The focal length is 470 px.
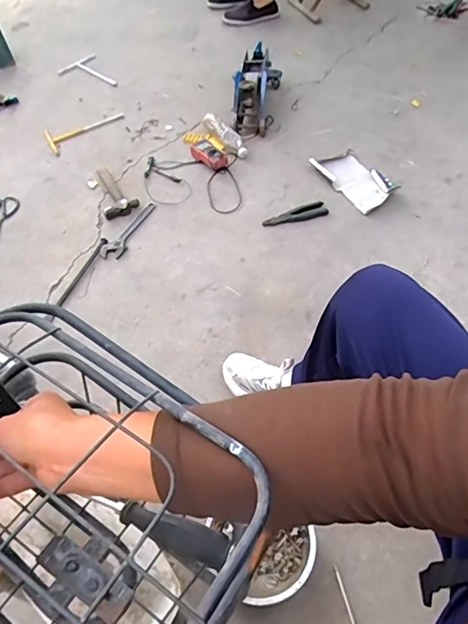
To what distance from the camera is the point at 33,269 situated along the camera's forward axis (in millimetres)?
1257

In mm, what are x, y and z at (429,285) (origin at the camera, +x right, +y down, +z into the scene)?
(473, -65, 1136)

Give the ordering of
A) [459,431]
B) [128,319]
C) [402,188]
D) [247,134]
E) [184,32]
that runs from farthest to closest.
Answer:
[184,32], [247,134], [402,188], [128,319], [459,431]

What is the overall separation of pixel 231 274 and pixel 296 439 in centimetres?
93.8

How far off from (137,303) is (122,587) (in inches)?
32.50

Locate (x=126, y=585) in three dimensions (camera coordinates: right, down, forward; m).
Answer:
(-0.093, 0.236, 0.405)

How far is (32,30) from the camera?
1902 mm

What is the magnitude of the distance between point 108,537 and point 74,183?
122.1 cm

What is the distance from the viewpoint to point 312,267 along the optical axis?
1.193 metres

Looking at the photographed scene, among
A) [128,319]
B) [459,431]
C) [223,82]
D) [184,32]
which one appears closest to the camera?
[459,431]

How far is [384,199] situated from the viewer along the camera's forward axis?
1303mm

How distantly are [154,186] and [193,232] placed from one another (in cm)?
22.5

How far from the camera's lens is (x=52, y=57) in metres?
1.800

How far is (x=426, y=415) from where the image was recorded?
0.252 metres

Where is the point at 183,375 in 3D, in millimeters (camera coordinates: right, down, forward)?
(-113, 144, 1061)

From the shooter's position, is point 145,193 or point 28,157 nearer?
point 145,193

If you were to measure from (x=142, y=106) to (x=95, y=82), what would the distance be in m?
0.251

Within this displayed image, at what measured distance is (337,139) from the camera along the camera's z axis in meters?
1.404

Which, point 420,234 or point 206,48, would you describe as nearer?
point 420,234

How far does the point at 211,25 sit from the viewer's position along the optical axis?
1801 millimetres

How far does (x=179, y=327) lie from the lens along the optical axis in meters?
1.125

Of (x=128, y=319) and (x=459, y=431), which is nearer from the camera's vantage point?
(x=459, y=431)

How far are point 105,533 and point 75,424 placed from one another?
0.160m
